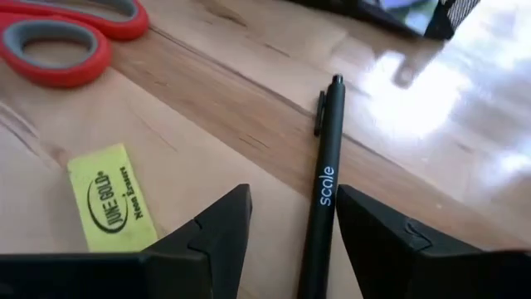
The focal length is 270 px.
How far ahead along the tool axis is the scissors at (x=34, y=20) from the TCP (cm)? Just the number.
4.8
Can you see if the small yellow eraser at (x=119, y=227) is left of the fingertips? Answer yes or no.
Yes.
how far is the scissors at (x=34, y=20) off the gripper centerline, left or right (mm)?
left by 126
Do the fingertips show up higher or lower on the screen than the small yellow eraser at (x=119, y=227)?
Higher.
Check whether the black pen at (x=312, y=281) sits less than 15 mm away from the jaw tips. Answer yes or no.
No.
